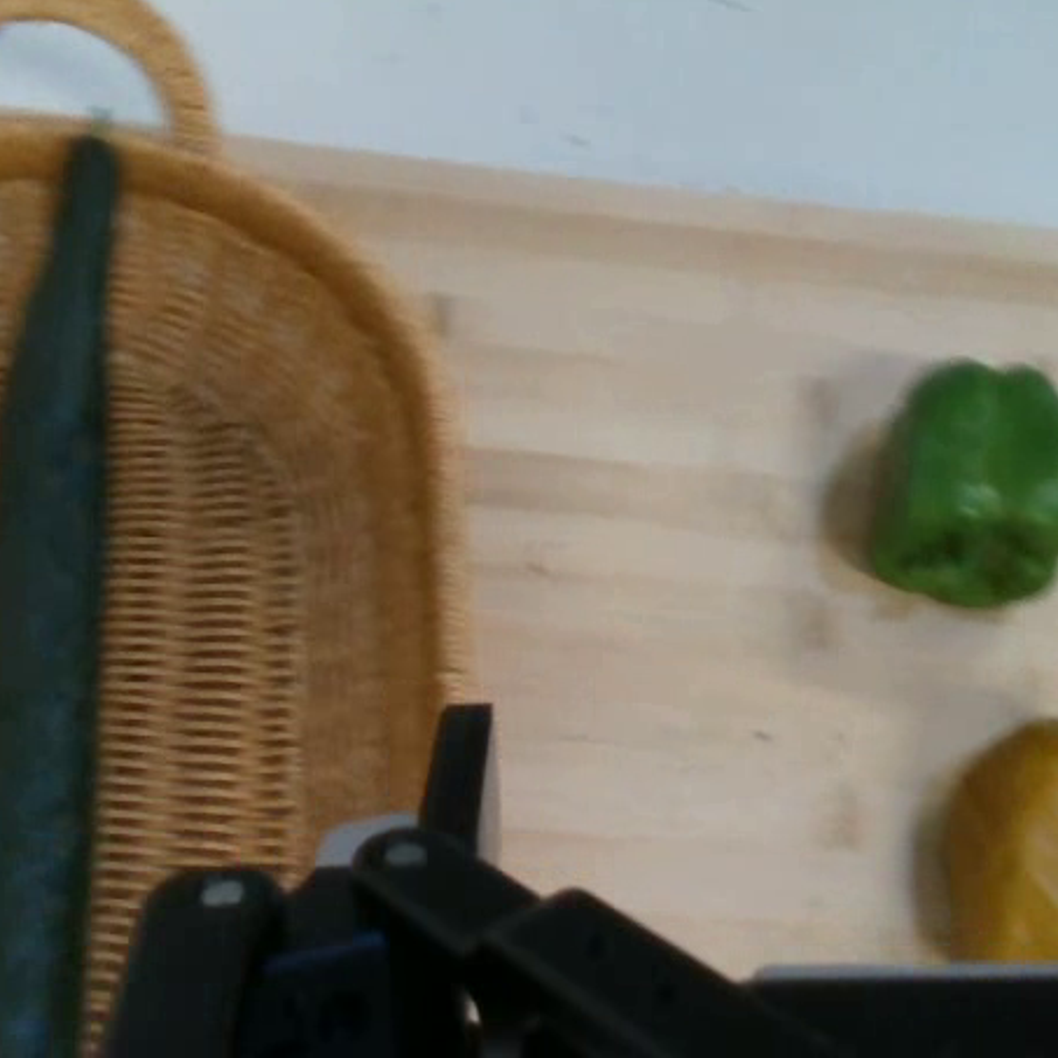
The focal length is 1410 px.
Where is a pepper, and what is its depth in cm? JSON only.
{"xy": [979, 479], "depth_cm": 47.7}
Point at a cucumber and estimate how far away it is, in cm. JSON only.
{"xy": [38, 615], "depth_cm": 40.5}
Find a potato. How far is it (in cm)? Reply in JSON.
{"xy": [1045, 851], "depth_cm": 42.8}
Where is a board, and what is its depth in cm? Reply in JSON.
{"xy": [678, 615], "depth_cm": 50.7}
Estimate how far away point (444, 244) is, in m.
0.57
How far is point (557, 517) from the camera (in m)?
0.52
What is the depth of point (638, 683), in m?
0.49
